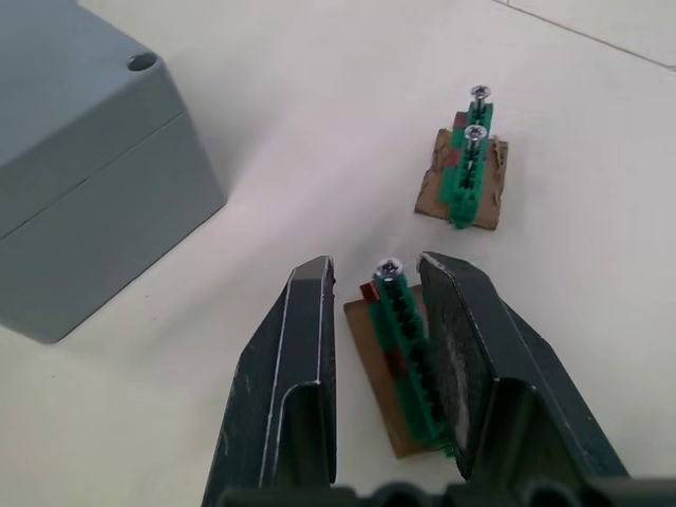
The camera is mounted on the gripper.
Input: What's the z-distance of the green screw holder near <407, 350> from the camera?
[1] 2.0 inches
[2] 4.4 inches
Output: 2
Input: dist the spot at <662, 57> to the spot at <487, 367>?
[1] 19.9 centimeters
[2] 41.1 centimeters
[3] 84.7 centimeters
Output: 1
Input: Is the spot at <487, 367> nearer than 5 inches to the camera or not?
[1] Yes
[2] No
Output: 1
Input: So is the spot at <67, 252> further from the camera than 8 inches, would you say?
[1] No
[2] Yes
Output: 1
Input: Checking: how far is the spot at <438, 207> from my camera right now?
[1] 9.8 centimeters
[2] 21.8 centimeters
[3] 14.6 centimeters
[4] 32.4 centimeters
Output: 3
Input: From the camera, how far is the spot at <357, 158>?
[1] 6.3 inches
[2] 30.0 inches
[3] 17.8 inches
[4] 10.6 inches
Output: 1
